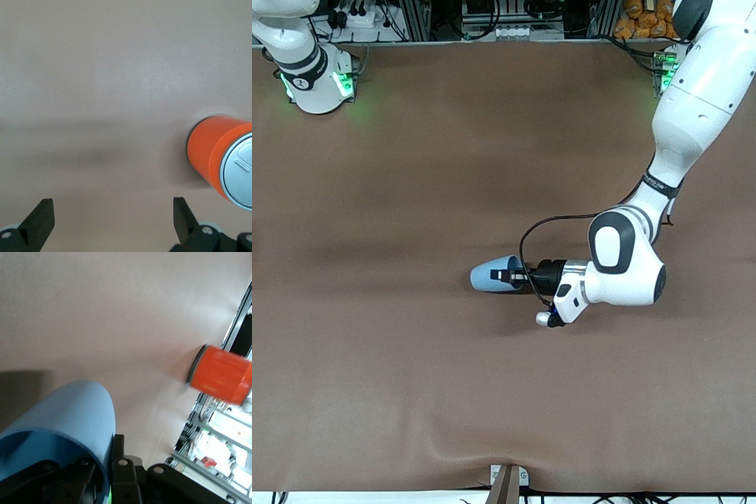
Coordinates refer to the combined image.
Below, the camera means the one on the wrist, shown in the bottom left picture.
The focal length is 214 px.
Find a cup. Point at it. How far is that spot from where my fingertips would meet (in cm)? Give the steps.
Where the fingertips would meet: at (110, 454), depth ≈ 16.4 cm
Cup: at (73, 416), depth ≈ 12.8 cm
Forward = object depth - fingertip depth = 12.8 - 16.4 = -3.6 cm
Right of the fingertips ≈ -2.0 cm
Down from the fingertips ≈ -3.7 cm
Total distance = sqrt(forward^2 + right^2 + down^2) = sqrt((-3.6)^2 + (-2.0)^2 + (-3.7)^2) = 5.5 cm
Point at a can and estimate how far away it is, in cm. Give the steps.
Position in the image: (224, 375)
Edges: (213, 396), (232, 353)
Size in pixels = sqrt((232 - 213)^2 + (396 - 353)^2) = 47 px
Physical size ≈ 16.7 cm
Distance from the camera = focal length * physical size / size in pixels = 214 * 16.7 / 47 = 76.0 cm
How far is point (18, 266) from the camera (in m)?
0.150
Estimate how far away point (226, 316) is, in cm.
95.6
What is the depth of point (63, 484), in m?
0.092
